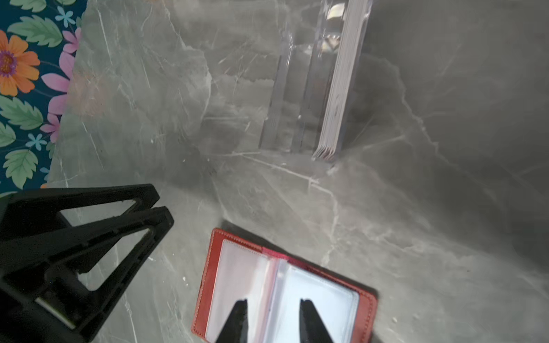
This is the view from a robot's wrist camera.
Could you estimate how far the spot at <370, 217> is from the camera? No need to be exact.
18 centimeters
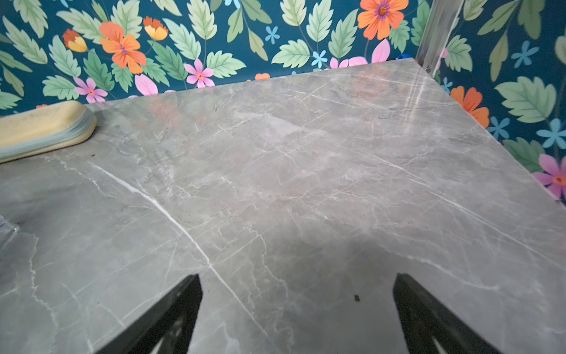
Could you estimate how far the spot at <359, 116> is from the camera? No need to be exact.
29 centimeters
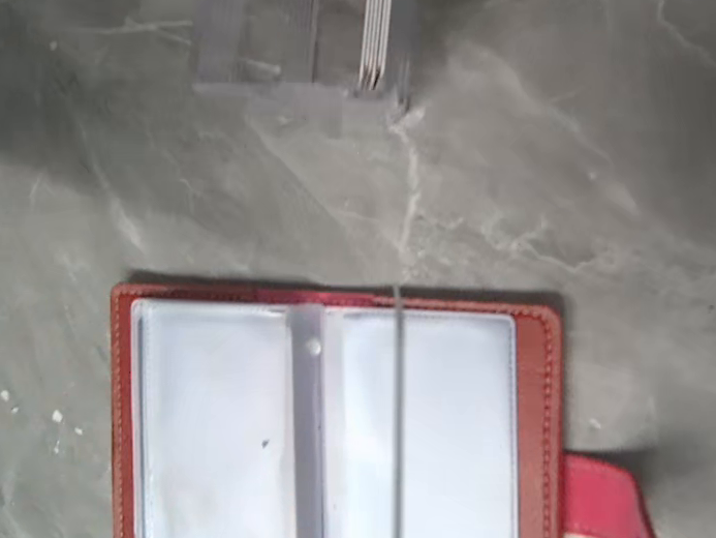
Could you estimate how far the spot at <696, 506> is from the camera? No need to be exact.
19 centimeters
